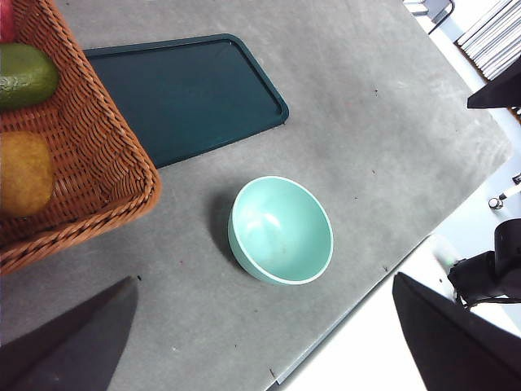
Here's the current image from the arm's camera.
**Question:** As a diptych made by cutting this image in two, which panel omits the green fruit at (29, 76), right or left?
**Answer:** right

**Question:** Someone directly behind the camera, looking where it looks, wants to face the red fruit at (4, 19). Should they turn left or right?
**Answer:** left

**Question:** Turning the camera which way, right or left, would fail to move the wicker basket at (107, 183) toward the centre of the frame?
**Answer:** right

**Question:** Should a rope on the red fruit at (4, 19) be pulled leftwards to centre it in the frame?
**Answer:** no

